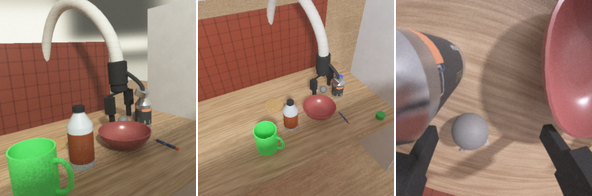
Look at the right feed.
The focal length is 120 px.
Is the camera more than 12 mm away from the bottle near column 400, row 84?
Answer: yes
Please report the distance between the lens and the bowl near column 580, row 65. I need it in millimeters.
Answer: 121
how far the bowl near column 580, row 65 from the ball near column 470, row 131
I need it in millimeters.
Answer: 145
